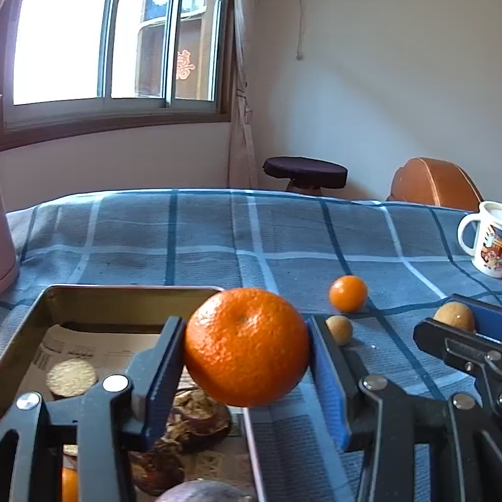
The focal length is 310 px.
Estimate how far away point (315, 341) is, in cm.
10.1
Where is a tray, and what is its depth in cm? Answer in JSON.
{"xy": [90, 308], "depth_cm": 22.3}
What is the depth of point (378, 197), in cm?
235.3
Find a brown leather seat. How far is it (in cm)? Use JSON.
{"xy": [427, 181], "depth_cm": 124.8}
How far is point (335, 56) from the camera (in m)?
2.05
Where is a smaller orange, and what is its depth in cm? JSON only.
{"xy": [348, 292], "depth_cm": 28.0}
